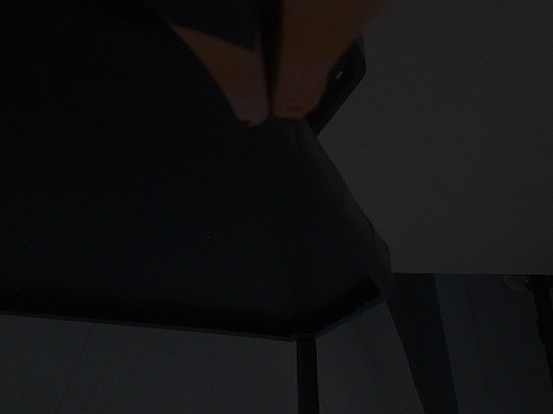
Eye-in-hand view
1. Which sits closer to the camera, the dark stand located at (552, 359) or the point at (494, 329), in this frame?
The dark stand located at (552, 359)
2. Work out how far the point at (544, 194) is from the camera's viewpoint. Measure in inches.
22.4 inches
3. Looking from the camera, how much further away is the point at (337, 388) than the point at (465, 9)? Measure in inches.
16.9 inches
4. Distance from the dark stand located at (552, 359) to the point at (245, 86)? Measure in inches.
32.7 inches
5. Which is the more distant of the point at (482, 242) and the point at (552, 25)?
The point at (482, 242)
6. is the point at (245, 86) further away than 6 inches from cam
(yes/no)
No
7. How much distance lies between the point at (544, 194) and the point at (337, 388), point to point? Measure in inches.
16.3 inches
